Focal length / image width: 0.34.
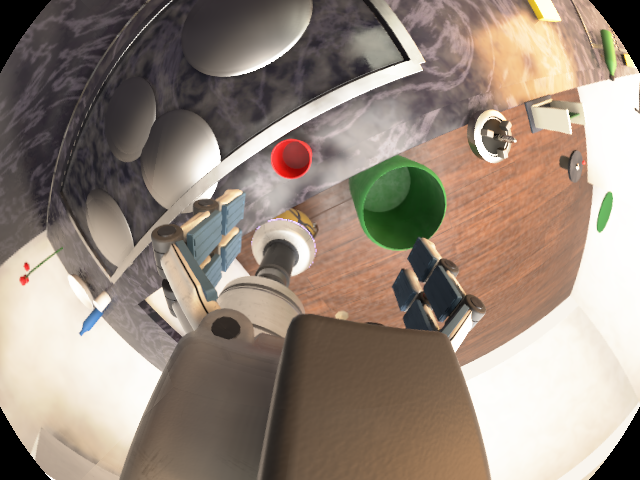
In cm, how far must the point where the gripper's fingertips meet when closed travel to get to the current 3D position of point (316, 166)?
33.2

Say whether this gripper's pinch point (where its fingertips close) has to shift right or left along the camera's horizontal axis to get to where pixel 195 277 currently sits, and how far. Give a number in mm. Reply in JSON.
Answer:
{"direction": "left", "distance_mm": 45}

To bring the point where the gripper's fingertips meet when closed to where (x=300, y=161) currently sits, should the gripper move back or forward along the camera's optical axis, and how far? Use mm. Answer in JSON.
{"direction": "forward", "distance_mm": 279}

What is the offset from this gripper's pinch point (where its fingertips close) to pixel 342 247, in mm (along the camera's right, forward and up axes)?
(158, 1421, -52)

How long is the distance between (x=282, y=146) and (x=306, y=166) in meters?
0.062

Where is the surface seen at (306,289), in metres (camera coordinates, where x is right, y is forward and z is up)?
(-0.112, 1.776, -0.412)

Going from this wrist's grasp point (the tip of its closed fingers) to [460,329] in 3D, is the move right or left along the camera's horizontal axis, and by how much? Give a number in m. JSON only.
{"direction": "right", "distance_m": 0.052}

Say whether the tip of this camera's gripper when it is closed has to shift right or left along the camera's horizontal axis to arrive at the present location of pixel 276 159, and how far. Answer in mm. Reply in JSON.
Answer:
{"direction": "left", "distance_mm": 87}

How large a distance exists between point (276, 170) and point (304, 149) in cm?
8.7

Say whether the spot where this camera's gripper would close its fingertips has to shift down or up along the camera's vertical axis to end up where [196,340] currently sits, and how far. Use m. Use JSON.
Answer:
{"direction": "down", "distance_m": 0.021}

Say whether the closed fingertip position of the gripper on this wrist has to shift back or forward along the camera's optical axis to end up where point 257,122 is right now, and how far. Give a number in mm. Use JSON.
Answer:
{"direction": "forward", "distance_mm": 228}

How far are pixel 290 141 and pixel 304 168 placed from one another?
0.060m

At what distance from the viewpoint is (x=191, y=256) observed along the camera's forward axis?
69 mm

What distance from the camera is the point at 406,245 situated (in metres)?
1.010

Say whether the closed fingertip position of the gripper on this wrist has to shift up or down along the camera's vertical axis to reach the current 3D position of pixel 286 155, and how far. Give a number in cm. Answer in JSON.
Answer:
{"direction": "up", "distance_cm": 17.8}

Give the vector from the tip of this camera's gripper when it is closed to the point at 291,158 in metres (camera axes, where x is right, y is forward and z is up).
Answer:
(-0.064, 0.277, 0.172)

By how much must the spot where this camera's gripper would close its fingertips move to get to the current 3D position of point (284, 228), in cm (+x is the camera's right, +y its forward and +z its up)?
(-18.4, 93.5, 6.1)

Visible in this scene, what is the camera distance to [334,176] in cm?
45.0

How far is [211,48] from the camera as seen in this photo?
284 millimetres

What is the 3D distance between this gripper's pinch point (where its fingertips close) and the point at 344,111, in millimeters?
353
